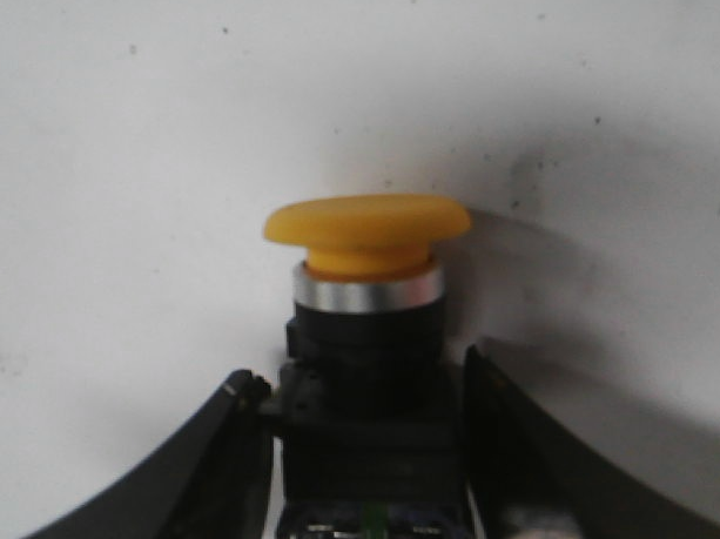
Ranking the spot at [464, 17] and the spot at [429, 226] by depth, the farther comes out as the spot at [464, 17].
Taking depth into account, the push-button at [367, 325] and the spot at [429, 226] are 2.0 centimetres apart.
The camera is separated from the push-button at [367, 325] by 10.0 centimetres.
